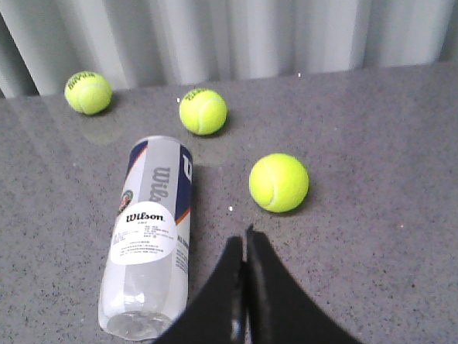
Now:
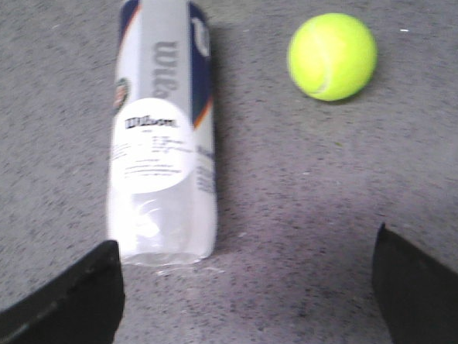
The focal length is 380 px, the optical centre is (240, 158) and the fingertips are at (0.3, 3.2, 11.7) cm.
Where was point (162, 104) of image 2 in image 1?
[155, 205]
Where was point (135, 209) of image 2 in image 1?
[126, 276]
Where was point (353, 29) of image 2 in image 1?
[292, 162]
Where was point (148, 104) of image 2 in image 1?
[145, 205]
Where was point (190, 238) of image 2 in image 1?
[166, 300]
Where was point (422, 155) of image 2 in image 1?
[347, 251]
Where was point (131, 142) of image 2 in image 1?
[129, 230]
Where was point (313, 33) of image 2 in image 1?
[265, 164]
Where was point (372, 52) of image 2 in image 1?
[305, 177]
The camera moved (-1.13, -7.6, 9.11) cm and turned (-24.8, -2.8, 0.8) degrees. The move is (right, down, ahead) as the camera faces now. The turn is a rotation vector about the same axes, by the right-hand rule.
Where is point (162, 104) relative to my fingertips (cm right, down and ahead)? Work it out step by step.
Same point in image 1: (155, 205)
Lens distortion: small
Corrected for the turn = (155, 205) rotated by (24.8, 2.8, -0.8) degrees = (171, 38)
Parallax in y = 38 - 104 = -66 px
Pixels from centre = 38 - 158 = -120 px
Depth = (focal length * move down - pixels from centre * move ahead) / parallax = (380 * (-7.6) - (-120) * 9.11) / (-66) = (-2888 - (-1093.2)) / (-66) = -1794.8 / (-66) = 27.2 cm
Right of the camera = (x - centre x) * depth / focal length = (162 - 240) * 27.2 / 380 = -5.6 cm
Down from the camera = (y - centre y) * depth / focal length = (104 - 158) * 27.2 / 380 = -3.9 cm
Offset = (right, down, depth) - fingertips = (-5.6, -3.9, 27.2) - (0.3, 3.2, 11.7) = (-5.9, -7.1, 15.5) cm
Is that point where the fingertips would close? no
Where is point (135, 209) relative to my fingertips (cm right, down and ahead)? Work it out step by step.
Same point in image 1: (126, 276)
Lens distortion: small
Corrected for the turn = (126, 276) rotated by (24.8, 2.8, -0.8) degrees = (150, 109)
Parallax in y = 109 - 209 = -100 px
Pixels from centre = 109 - 158 = -49 px
Depth = (focal length * move down - pixels from centre * move ahead) / parallax = (380 * (-7.6) - (-49) * 9.11) / (-100) = (-2888 - (-446.39)) / (-100) = -2441.61 / (-100) = 24.4 cm
Right of the camera = (x - centre x) * depth / focal length = (135 - 240) * 24.4 / 380 = -6.7 cm
Down from the camera = (y - centre y) * depth / focal length = (209 - 158) * 24.4 / 380 = 3.3 cm
Offset = (right, down, depth) - fingertips = (-6.7, 3.3, 24.4) - (0.3, 3.2, 11.7) = (-7.0, 0.1, 12.7) cm
Is that point where the fingertips would close? no
